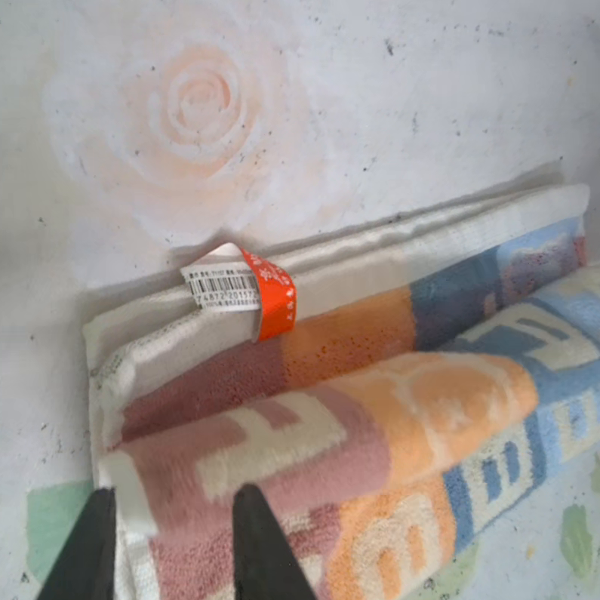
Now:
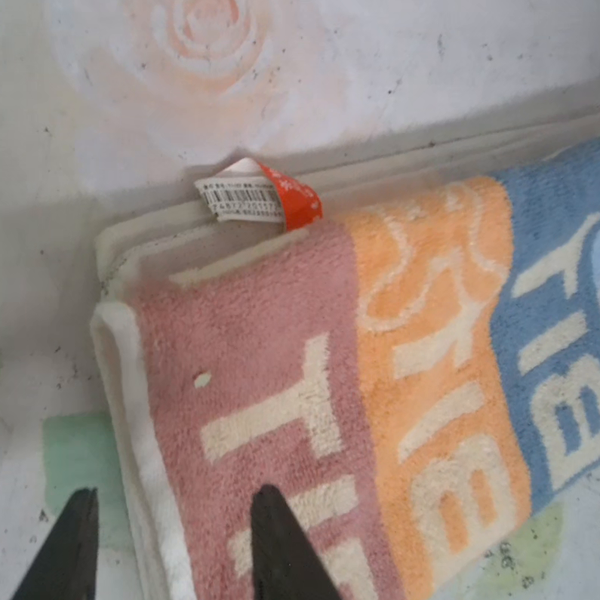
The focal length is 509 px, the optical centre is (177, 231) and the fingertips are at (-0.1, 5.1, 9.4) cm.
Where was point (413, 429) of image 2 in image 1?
[359, 495]
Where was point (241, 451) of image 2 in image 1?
[219, 530]
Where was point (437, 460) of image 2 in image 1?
[377, 519]
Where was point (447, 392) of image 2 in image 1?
[393, 462]
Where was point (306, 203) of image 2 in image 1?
[283, 291]
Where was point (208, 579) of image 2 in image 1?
out of view
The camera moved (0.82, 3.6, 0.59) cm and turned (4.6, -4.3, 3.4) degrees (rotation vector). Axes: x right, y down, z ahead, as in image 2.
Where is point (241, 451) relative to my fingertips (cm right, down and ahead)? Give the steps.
Same point in image 1: (219, 530)
Lens distortion: small
Without the rotation = (219, 530) rotated by (-4.6, 4.3, -3.4) degrees = (281, 587)
Disparity in y = 587 - 451 = 136 px
Pixels from centre = 587 - 231 = 356 px
Depth = (focal length * move down - pixels from centre * move ahead) / disparity = (509 * 3.6 - 356 * 0.59) / 136 = (1832.4 - 210.04) / 136 = 1622.36 / 136 = 11.9 cm
Right of the camera ~ 1.5 cm
Down from the camera ~ 4.8 cm
From the fingertips = (right, down, depth) - fingertips = (1.5, 4.8, 11.9) - (-0.1, 5.1, 9.4) = (1.6, -0.3, 2.5) cm
Between the fingers? no
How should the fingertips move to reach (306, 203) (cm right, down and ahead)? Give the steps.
Same point in image 1: (283, 291)
Lens distortion: small
Without the rotation = (283, 291) rotated by (-4.6, 4.3, -3.4) degrees = (330, 327)
Disparity in y = 327 - 203 = 124 px
Pixels from centre = 327 - 231 = 96 px
Depth = (focal length * move down - pixels from centre * move ahead) / disparity = (509 * 3.6 - 96 * 0.59) / 124 = (1832.4 - 56.64) / 124 = 1775.76 / 124 = 14.3 cm
Right of the camera = (x - centre x) * depth / focal length = (306 - 177) * 14.3 / 509 = 3.6 cm
Down from the camera = (y - centre y) * depth / focal length = (203 - 231) * 14.3 / 509 = -0.8 cm
From the fingertips = (right, down, depth) - fingertips = (3.6, -0.8, 14.3) - (-0.1, 5.1, 9.4) = (3.7, -5.9, 4.9) cm
Between the fingers? no
